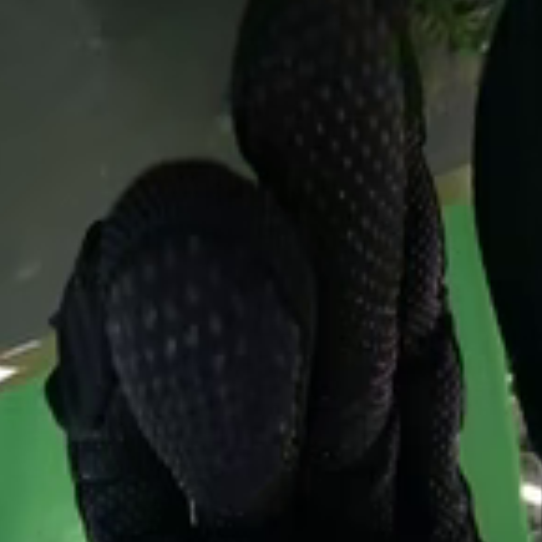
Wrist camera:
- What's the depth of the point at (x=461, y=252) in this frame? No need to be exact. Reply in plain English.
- Approximately 1.3m.
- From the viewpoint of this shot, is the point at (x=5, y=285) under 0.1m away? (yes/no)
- no
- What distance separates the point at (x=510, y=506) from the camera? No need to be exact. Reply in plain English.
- It's roughly 1.3m from the lens.
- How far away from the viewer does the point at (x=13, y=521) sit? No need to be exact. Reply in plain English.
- I'd estimate 1.2m.
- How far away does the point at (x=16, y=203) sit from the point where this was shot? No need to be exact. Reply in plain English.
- 0.2m or so.
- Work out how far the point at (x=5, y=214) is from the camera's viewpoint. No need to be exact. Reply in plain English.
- Estimated at 0.2m.
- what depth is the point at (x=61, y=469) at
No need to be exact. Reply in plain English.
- That's 1.3m.
